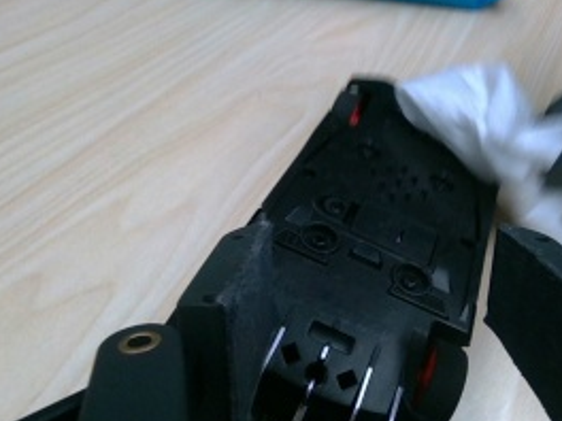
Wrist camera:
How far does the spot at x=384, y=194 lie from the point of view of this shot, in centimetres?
around 13.2 cm
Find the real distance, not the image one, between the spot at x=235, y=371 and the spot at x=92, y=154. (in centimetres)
around 15.0 cm
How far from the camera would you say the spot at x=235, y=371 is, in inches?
around 2.8 in
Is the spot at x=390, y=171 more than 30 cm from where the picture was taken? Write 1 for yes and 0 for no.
0
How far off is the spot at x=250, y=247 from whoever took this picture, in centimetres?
around 8.4 cm
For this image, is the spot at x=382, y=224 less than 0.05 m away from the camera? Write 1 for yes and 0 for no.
0
